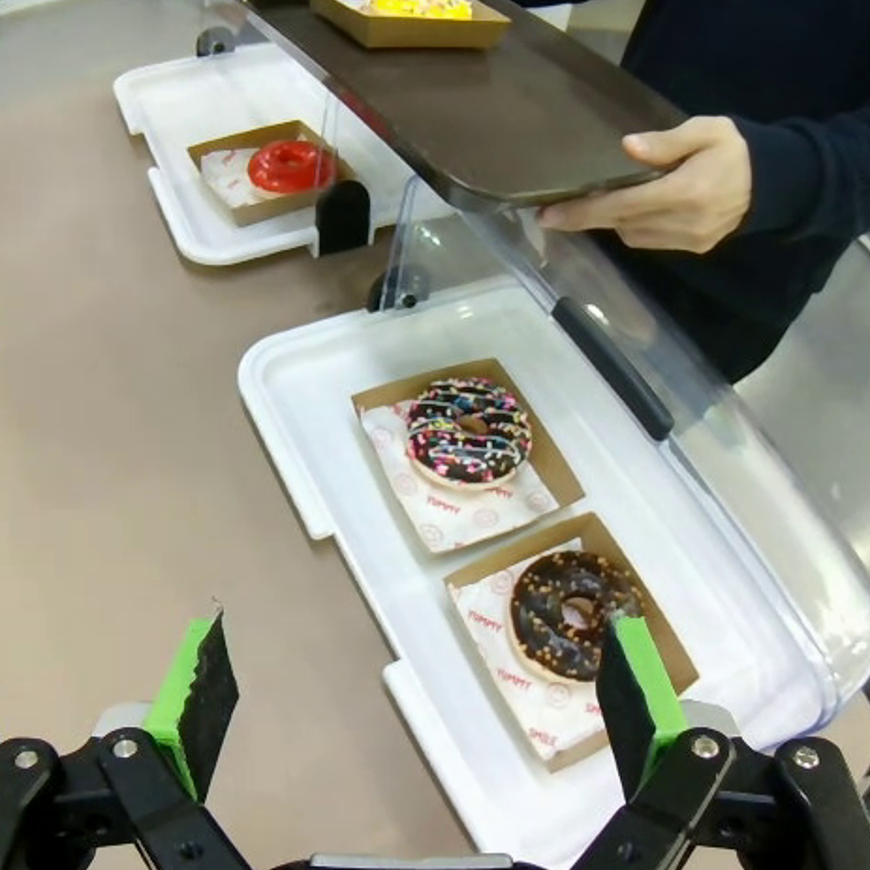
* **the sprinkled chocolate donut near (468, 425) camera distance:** 497 millimetres
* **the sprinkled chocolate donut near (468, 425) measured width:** 91 millimetres
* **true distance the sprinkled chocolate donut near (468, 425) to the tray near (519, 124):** 217 millimetres
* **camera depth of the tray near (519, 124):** 411 millimetres
